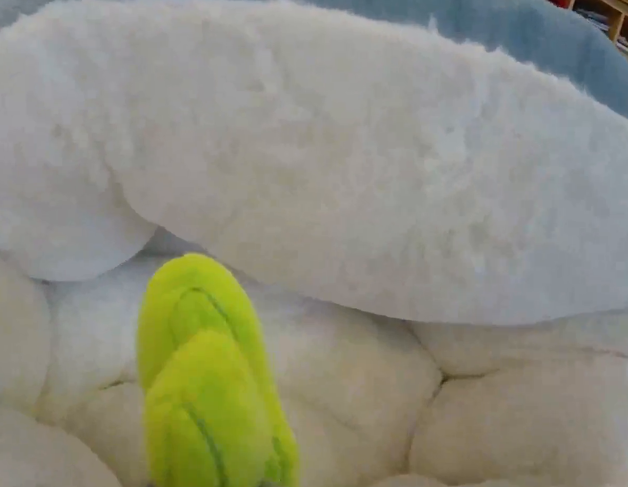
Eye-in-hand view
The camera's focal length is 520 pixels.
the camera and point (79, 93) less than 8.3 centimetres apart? No.
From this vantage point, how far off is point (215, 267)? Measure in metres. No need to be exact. 0.12 metres.
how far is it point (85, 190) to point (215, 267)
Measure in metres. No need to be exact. 0.11 metres.
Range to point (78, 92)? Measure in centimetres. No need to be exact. 17 centimetres.
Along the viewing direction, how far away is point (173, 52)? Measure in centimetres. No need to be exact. 17 centimetres.
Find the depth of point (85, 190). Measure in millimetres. 206 millimetres.
